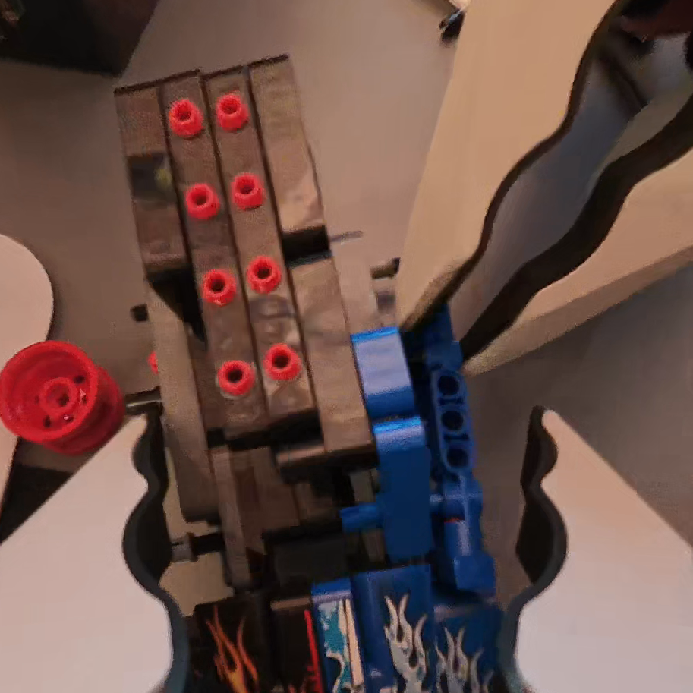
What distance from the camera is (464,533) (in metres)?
0.117

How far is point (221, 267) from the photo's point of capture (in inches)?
4.47

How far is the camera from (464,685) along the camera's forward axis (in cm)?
10.6

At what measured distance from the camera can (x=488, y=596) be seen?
4.54 inches

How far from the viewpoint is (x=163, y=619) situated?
7.3cm

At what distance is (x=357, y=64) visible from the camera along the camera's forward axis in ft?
0.798

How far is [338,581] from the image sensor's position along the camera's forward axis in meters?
0.111
